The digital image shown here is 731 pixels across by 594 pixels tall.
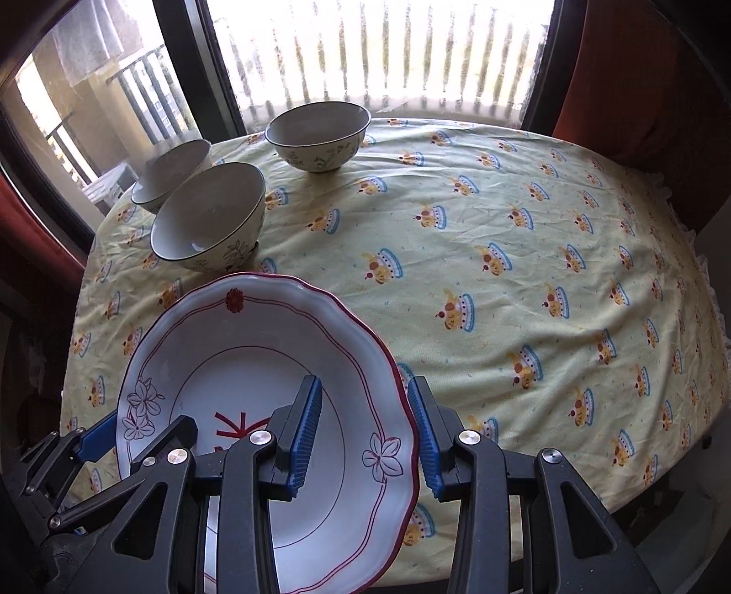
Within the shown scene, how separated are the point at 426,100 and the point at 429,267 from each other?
2047 millimetres

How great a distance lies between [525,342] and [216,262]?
0.933 feet

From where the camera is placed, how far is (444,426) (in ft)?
0.281

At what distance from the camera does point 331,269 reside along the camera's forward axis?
264 mm

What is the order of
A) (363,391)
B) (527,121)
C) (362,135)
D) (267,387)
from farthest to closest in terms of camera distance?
(527,121) > (362,135) > (267,387) > (363,391)

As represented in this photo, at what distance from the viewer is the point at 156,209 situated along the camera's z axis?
0.832ft

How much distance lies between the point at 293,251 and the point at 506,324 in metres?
0.214

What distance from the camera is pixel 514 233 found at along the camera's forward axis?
0.913 ft

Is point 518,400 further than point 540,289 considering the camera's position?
No

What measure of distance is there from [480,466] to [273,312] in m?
0.118

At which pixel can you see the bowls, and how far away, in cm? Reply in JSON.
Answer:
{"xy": [171, 168], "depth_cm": 29.2}

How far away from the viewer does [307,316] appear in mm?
135

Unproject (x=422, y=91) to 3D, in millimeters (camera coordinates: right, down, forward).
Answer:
(425, -1591, 1521)

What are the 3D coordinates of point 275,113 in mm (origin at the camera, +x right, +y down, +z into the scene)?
(-658, -1492, 1640)

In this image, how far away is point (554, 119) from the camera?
436 mm

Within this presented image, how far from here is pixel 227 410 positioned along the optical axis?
141 mm

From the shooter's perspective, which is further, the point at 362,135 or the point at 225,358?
the point at 362,135

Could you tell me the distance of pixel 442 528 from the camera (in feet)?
0.546
